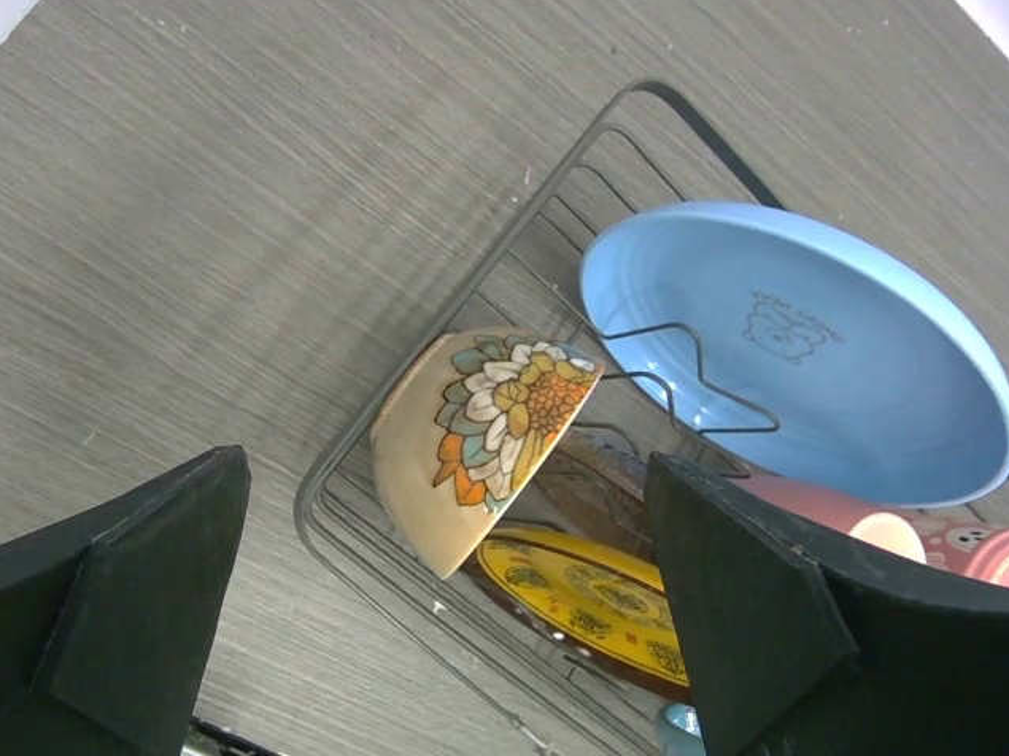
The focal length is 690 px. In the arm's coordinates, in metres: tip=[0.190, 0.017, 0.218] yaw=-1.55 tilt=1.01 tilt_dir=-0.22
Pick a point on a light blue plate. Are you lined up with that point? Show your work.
Light blue plate: pixel (841, 342)
Going straight down, the gripper lands at: (300, 450)
Offset right in the picture ≈ 0.216 m
Offset up in the picture ≈ 0.048 m
Picture right, in the arm's axes = (cos(yaw), sin(yaw)) = (cos(-1.55), sin(-1.55)) = (0.021, -1.000)
Picture up, in the arm's axes = (-sin(yaw), cos(yaw)) = (1.000, 0.021)
Move = offset right × picture right + offset up × picture up = 0.216 × (0.021, -1.000) + 0.048 × (1.000, 0.021) = (0.053, -0.215) m
New position = tip + move = (0.190, 0.017) + (0.053, -0.215) = (0.243, -0.198) m
Length of the move = √(0.053² + (-0.215)²) = 0.221 m
Lined up (within 0.02 m)? 0.221 ≥ 0.02, so no
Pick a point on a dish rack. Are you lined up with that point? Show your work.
Dish rack: pixel (547, 691)
Going straight down, the gripper lands at: (300, 450)
Offset right in the picture ≈ 0.138 m
Offset up in the picture ≈ -0.135 m
Picture right, in the arm's axes = (cos(yaw), sin(yaw)) = (cos(-1.55), sin(-1.55)) = (0.021, -1.000)
Picture up, in the arm's axes = (-sin(yaw), cos(yaw)) = (1.000, 0.021)
Move = offset right × picture right + offset up × picture up = 0.138 × (0.021, -1.000) + (-0.135) × (1.000, 0.021) = (-0.132, -0.141) m
New position = tip + move = (0.190, 0.017) + (-0.132, -0.141) = (0.058, -0.124) m
Length of the move = √((-0.132)² + (-0.141)²) = 0.193 m
Lined up (within 0.02 m)? 0.193 ≥ 0.02, so no
